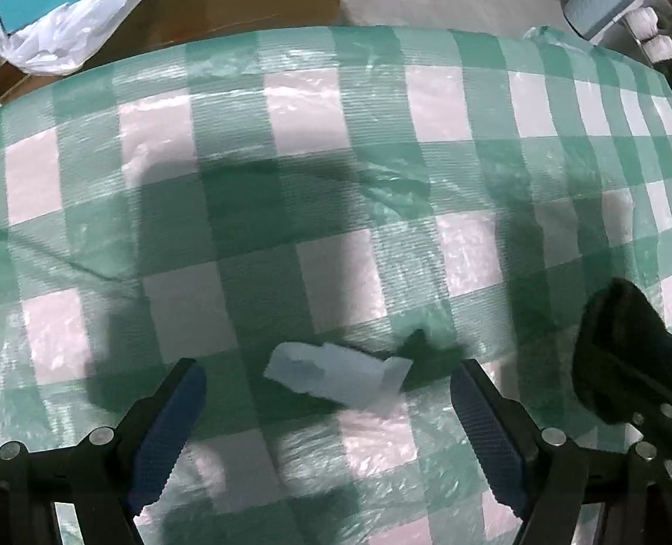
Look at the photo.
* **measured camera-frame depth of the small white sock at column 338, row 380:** 13 centimetres
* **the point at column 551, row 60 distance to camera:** 15 centimetres
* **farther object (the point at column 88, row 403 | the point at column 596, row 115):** the point at column 596, row 115
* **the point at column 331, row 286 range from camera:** 14 centimetres
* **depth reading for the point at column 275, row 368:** 13 centimetres
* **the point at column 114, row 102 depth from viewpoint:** 11 centimetres
